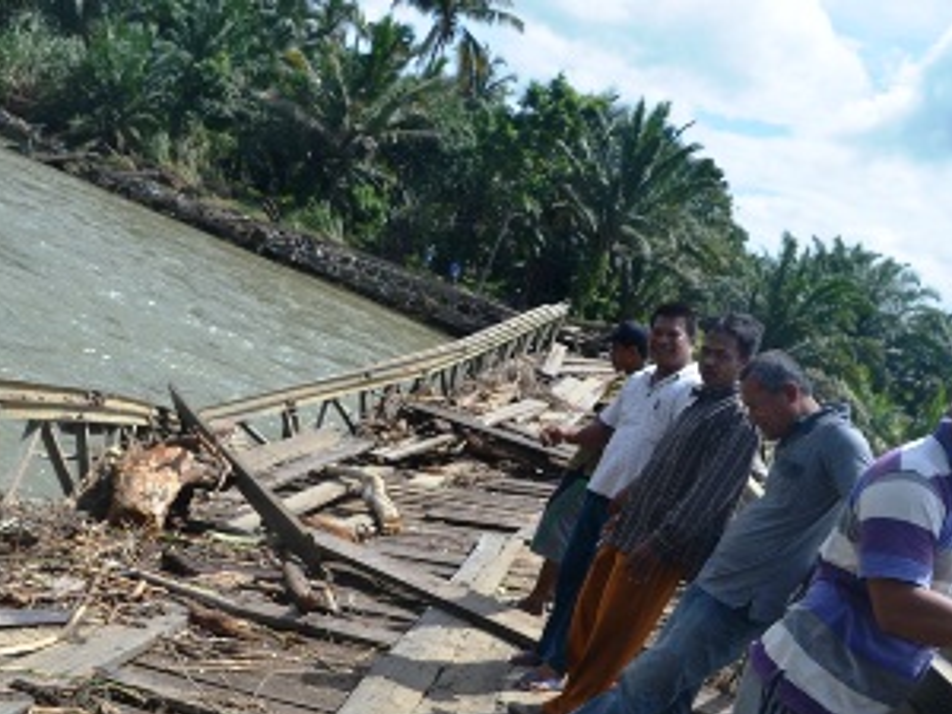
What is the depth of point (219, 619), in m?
5.250
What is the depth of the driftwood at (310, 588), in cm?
580.9
